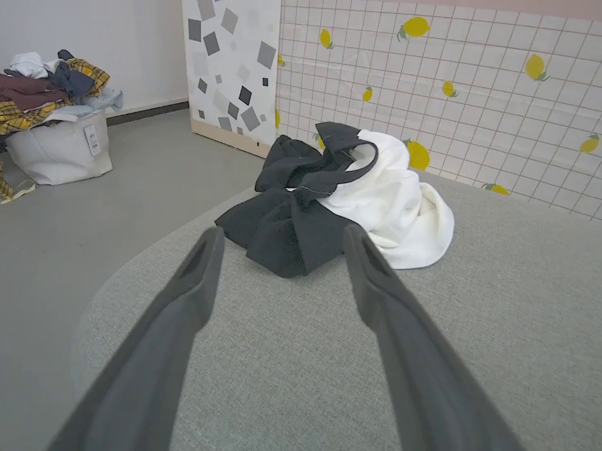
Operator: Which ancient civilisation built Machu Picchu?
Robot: The Inca
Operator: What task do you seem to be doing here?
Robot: I seem to be handling laundry, reaching toward the dark and white cloths on the table.
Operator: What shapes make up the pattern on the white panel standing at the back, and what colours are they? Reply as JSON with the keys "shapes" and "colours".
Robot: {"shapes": "tilted squares", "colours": ["grey", "black"]}
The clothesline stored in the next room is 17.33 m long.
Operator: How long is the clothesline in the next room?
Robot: The clothesline in the next room is 17.33 m long.
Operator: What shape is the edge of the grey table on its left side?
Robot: Rounded, curving outward
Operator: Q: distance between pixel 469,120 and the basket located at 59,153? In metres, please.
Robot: 1.394 m
